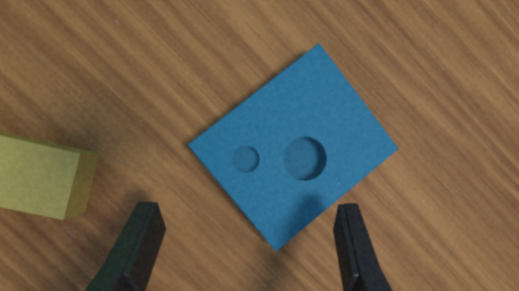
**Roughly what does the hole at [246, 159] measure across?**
1.3 centimeters

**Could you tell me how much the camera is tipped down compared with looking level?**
87 deg

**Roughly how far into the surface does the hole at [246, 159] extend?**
0.4 centimeters

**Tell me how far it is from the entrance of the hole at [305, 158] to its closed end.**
0.9 centimeters

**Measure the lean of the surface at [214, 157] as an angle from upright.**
90 deg

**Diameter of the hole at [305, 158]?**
2.3 centimeters

